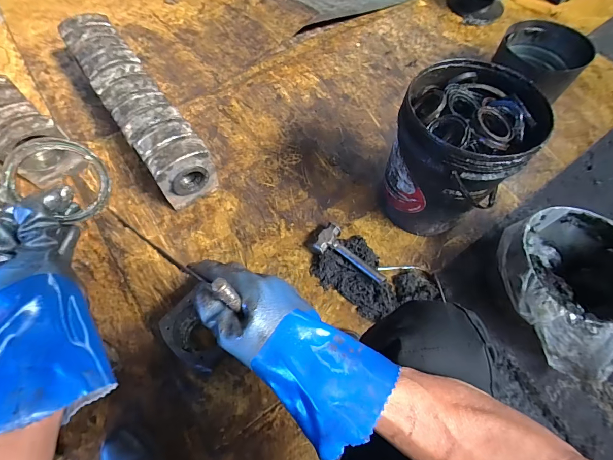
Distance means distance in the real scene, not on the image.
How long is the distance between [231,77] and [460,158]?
974 mm

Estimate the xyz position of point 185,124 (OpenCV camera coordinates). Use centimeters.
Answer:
(-34.7, -30.4, 94.4)

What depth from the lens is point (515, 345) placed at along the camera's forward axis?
0.90 m

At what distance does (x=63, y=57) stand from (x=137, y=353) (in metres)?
1.25

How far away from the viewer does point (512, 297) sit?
0.83 meters

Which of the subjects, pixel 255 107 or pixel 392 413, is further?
pixel 255 107

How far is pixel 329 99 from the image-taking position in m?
1.26

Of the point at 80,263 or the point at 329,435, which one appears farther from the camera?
the point at 80,263

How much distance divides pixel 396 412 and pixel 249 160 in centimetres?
96.0

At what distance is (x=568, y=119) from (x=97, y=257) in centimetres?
186.9

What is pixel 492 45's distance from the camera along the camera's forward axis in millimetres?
1484

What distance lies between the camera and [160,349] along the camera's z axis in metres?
0.83

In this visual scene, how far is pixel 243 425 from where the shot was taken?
75.8 cm

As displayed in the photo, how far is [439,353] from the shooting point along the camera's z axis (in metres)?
0.34

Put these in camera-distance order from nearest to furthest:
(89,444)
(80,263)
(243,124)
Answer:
(89,444), (80,263), (243,124)

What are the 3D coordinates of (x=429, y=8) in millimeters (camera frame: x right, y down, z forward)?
(596, -1075, 1599)

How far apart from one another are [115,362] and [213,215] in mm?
460

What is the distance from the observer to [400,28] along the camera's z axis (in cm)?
151.0

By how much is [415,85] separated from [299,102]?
563 mm

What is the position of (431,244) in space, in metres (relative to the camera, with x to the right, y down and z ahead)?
(0.383, 0.046, 1.006)

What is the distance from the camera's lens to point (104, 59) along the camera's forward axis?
1044 mm

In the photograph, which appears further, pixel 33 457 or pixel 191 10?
pixel 191 10

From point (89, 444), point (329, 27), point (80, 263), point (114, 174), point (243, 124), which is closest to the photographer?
point (89, 444)
